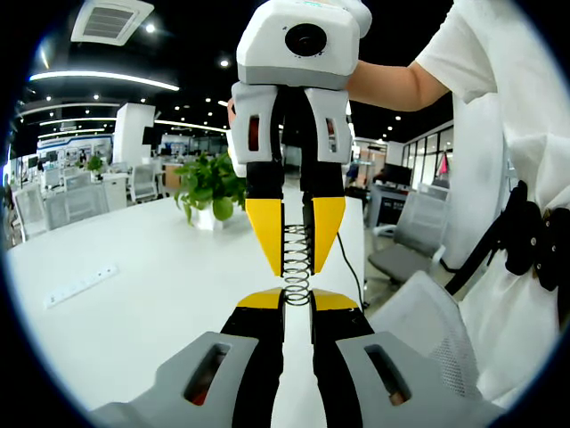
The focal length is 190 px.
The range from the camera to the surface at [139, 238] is 0.50 m.
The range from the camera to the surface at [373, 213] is 3.07 m.
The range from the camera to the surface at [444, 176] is 2.02 m.
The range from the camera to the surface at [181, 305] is 0.30 m.
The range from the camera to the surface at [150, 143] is 2.72 m.
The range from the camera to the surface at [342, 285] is 0.45 m.
